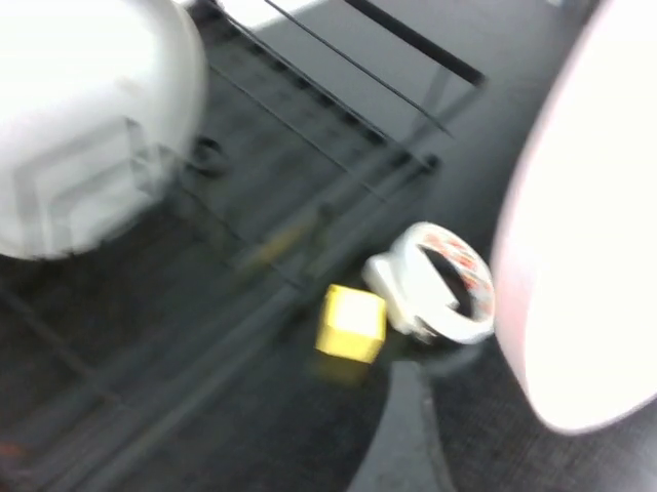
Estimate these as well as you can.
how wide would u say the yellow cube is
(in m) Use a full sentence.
The yellow cube is roughly 0.053m across.
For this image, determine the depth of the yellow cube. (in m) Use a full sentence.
From the look of it, the yellow cube is 0.464m from the camera.
